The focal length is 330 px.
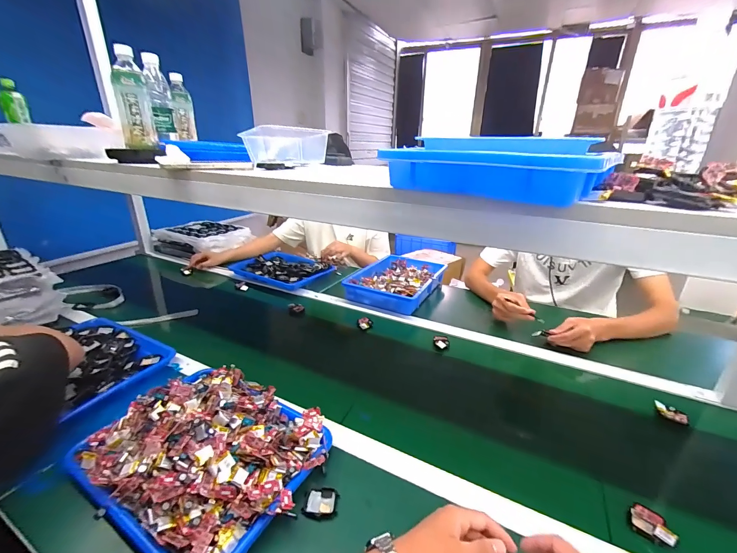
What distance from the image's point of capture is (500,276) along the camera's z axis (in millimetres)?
1731

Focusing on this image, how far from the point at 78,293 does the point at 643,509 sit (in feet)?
4.39

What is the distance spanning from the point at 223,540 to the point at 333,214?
1.390 ft

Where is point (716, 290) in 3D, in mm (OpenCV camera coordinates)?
(2077, 81, 1959)

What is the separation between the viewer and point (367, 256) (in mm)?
1333

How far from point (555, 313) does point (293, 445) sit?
919mm

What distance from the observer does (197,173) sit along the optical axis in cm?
53.4

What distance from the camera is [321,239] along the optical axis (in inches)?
54.75

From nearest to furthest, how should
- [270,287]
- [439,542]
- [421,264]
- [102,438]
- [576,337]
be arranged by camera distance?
1. [439,542]
2. [102,438]
3. [576,337]
4. [270,287]
5. [421,264]

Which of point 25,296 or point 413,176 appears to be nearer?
point 413,176

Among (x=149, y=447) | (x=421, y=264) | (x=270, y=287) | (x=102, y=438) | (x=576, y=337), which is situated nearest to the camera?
(x=149, y=447)

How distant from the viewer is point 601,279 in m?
1.01

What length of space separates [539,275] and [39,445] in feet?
4.09

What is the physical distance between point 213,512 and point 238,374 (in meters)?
0.23

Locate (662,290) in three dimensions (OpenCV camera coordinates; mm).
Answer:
(763, 35, 850)

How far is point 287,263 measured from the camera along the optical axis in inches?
45.62

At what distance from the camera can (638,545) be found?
41.8cm

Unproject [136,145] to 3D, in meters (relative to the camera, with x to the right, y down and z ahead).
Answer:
(-0.470, -0.266, 0.666)

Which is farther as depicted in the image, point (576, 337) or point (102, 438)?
point (576, 337)

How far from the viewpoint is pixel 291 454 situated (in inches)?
18.88

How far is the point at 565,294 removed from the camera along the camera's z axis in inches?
41.30

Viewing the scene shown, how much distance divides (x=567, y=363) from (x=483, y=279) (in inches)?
15.19

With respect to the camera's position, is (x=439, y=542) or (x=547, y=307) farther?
(x=547, y=307)
